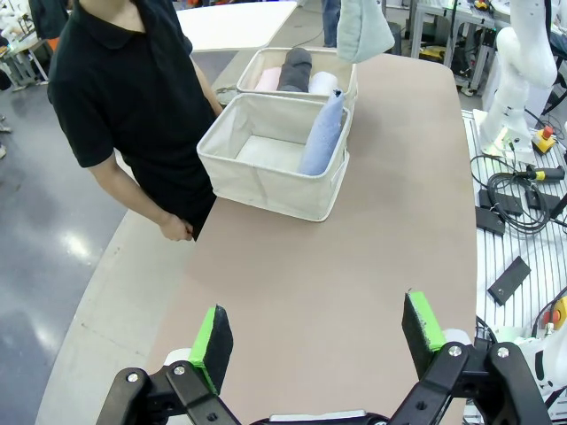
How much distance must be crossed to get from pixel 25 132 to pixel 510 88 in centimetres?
428.3

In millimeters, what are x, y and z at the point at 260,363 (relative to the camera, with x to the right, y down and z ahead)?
(-37, 262, 529)

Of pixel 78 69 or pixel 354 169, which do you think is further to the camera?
pixel 354 169

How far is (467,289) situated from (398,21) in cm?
348.0

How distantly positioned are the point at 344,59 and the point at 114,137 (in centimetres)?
56.4

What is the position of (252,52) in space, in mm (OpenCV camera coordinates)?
(-280, -1581, 2831)

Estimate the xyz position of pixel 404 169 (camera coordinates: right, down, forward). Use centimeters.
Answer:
(29.5, -11.2, 73.0)

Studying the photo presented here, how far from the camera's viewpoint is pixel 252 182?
2.121ft

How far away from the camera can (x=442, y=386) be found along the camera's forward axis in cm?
7.0

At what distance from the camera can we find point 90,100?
1.907ft

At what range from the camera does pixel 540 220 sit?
2.457 feet

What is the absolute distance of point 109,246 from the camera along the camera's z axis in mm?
1771

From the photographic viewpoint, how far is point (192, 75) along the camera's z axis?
0.78 meters

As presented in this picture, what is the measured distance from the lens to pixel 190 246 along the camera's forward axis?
170.2cm

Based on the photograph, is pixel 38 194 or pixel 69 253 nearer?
pixel 69 253

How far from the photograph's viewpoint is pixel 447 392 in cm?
6.8

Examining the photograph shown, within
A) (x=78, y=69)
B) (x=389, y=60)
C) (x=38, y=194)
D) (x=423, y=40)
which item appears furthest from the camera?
(x=423, y=40)

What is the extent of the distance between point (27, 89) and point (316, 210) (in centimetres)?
531.5

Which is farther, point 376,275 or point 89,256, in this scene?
point 89,256

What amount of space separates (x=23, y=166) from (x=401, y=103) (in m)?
3.34

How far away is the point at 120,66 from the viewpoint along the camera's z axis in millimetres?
579

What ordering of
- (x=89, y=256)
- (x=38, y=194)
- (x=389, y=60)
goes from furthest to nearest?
(x=38, y=194), (x=89, y=256), (x=389, y=60)

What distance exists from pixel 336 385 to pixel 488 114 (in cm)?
97.8
